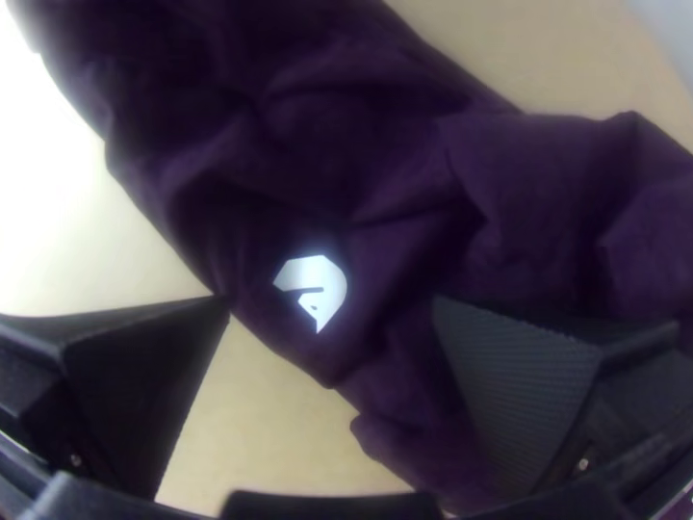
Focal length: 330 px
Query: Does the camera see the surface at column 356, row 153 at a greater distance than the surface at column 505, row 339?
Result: yes
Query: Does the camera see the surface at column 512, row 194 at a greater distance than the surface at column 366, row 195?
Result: no
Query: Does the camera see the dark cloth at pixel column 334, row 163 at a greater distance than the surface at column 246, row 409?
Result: no
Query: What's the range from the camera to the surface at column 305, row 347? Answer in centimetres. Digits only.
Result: 14.6
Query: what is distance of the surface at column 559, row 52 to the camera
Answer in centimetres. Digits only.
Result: 15.0
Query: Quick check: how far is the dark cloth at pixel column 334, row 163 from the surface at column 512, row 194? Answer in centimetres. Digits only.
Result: 7.2
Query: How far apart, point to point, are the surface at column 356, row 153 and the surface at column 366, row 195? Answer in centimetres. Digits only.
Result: 1.9
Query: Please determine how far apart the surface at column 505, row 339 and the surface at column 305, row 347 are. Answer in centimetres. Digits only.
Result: 9.7
